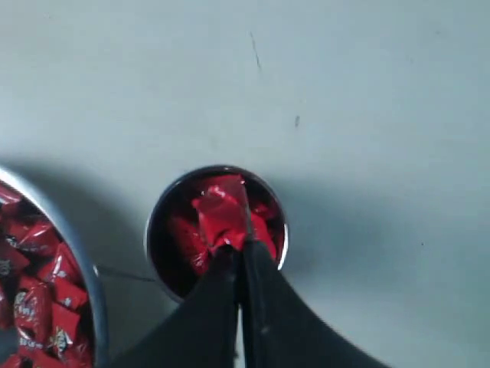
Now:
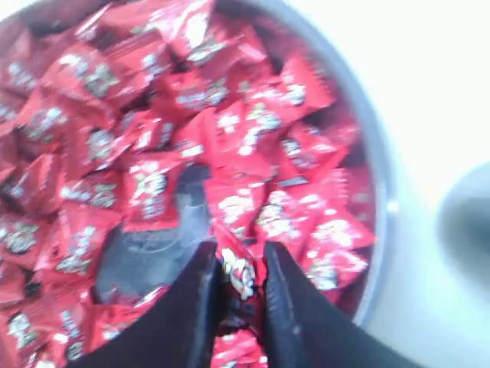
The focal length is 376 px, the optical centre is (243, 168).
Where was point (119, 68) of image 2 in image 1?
out of view
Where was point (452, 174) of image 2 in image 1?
hidden
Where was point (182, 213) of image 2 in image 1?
out of view
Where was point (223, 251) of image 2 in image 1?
moved
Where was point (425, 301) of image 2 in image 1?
hidden
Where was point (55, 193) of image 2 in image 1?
out of view
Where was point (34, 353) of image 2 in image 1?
out of view
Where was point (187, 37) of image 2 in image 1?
out of view
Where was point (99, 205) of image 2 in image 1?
out of view
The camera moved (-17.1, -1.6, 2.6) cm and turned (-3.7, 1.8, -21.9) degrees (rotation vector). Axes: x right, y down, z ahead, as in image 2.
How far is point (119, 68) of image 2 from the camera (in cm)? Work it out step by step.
Match in image 1: out of view, so can't triangulate
Depth by eye ≈ 17.2 cm
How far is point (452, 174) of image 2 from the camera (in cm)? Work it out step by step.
Match in image 1: hidden, so can't triangulate
Depth by eye ≈ 22.2 cm
